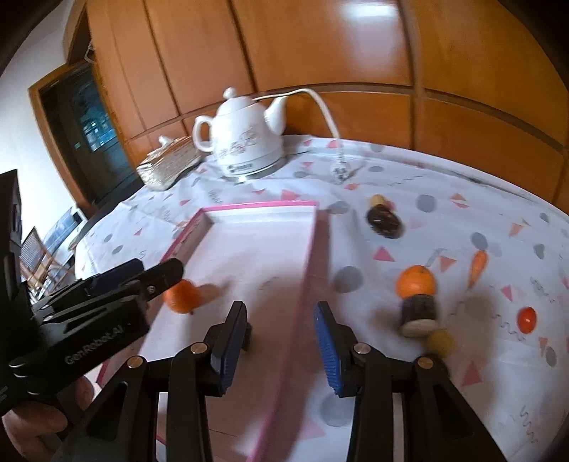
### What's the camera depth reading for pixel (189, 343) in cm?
19.8 cm

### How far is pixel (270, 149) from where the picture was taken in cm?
41.2 cm

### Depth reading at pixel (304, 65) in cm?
34.8 cm

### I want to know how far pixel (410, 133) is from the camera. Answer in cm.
34.0 cm

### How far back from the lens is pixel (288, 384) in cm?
15.5 cm

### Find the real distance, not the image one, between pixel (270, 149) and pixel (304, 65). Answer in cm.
21.7 cm

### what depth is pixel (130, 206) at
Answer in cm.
54.2 cm

